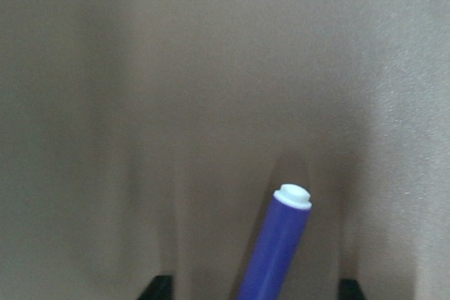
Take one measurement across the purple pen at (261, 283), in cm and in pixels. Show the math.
Actual span ≈ 1.5 cm
Opposite edges: (243, 277), (279, 290)
Span in the image = √((279 − 243)² + (290 − 277)²) = 38 px
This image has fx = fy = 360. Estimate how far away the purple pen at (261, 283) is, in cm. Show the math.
Depth = focal length × actual span / span in the image = 360 × 1.5 / 38 = 14.2 cm
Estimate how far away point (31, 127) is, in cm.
15.2
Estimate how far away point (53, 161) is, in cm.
15.2
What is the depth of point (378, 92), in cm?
13.4
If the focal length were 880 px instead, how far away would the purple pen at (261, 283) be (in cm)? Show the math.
Depth = focal length × actual span / span in the image = 880 × 1.5 / 38 = 34.7 cm
